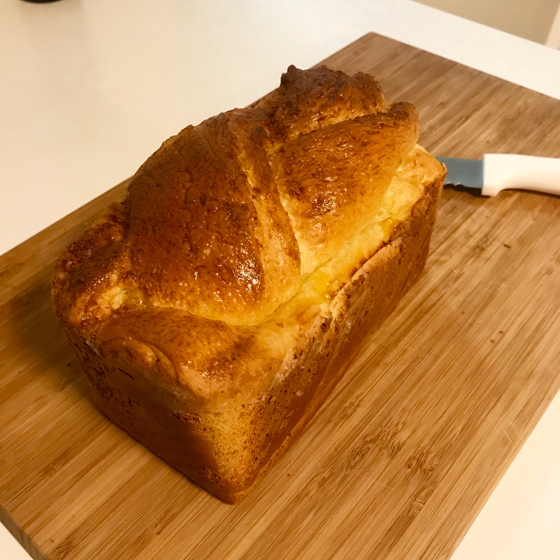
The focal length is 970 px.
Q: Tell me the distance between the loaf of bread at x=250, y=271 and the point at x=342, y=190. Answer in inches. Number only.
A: 3
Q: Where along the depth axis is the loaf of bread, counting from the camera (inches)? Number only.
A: 18
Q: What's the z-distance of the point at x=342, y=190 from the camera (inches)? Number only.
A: 20
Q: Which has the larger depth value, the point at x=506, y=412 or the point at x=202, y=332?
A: point at x=506, y=412
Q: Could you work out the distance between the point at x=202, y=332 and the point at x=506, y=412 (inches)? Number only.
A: 8
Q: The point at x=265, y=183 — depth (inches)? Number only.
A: 19
